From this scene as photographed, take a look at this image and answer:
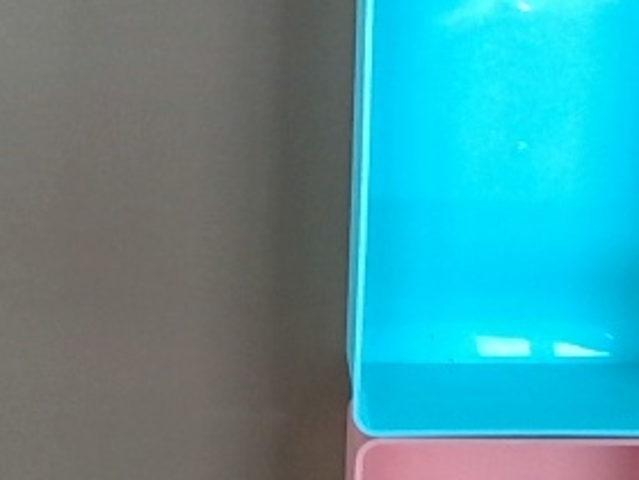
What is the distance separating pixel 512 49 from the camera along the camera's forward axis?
0.59m

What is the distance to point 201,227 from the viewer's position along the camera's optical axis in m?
0.59

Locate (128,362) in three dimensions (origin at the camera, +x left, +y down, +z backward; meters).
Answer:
(0.133, 0.085, -0.607)

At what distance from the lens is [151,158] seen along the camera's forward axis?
0.58 meters

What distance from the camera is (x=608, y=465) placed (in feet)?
2.15

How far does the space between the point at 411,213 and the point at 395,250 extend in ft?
0.09

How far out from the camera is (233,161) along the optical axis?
0.59 metres

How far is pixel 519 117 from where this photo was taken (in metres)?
0.60

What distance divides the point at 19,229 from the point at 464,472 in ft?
1.16

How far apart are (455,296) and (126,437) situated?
249 millimetres

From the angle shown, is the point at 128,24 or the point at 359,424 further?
the point at 128,24

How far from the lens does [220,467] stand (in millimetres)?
629

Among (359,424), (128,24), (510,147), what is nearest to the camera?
(359,424)

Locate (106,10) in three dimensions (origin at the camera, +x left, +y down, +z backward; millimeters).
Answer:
(139, -150, -560)

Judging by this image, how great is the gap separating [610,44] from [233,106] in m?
0.25

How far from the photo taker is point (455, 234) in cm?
61.4

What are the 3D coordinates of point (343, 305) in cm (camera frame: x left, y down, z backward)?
(-1.5, 4.4, -61.6)

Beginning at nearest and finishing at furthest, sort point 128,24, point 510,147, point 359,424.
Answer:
point 359,424
point 128,24
point 510,147

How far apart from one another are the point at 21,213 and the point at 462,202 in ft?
0.98

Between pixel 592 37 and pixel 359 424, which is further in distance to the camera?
pixel 592 37

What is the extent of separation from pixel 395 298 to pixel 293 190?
10.3cm

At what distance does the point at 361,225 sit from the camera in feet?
1.64
